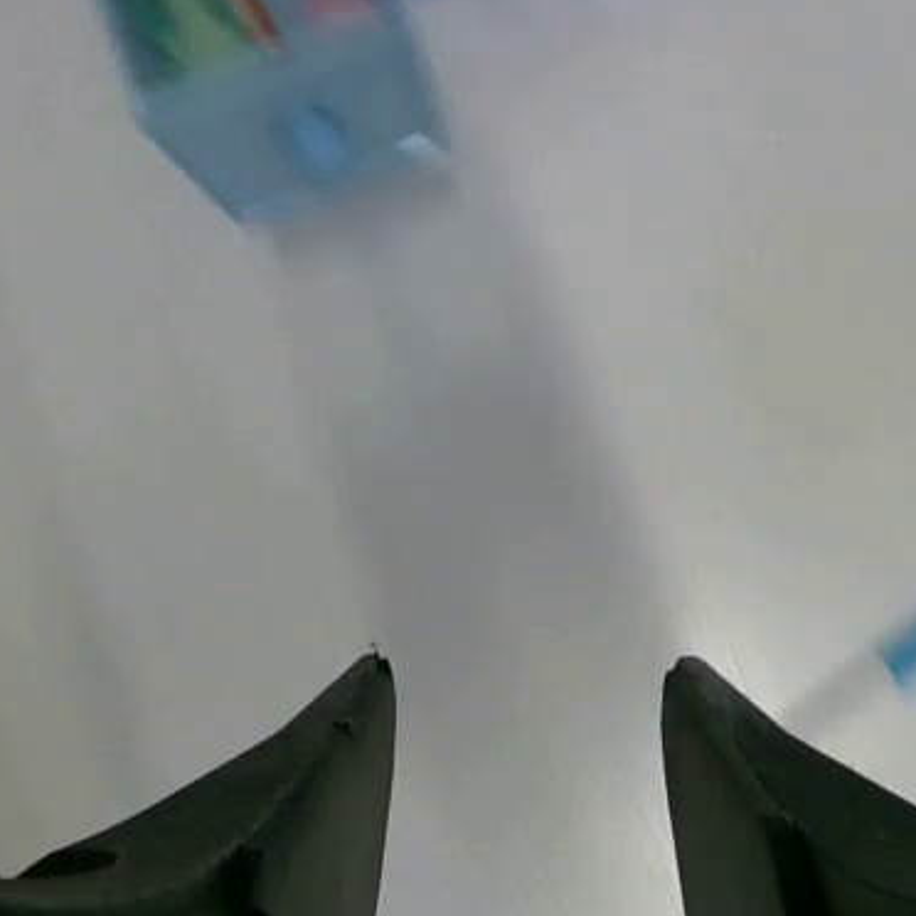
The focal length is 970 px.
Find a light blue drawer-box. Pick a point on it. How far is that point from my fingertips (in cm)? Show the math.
Where the fingertips would meet: at (529, 677), depth ≈ 14.9 cm
Light blue drawer-box: at (279, 129), depth ≈ 26.6 cm
Forward = object depth - fingertip depth = 26.6 - 14.9 = 11.7 cm
Right of the fingertips ≈ -7.1 cm
Down from the fingertips ≈ -13.4 cm
Distance = √(forward² + right² + down²) = √(11.7² + (-7.1)² + (-13.4)²) = 19.2 cm
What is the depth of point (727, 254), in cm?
37.9
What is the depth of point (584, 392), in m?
0.378
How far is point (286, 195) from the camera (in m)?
0.303
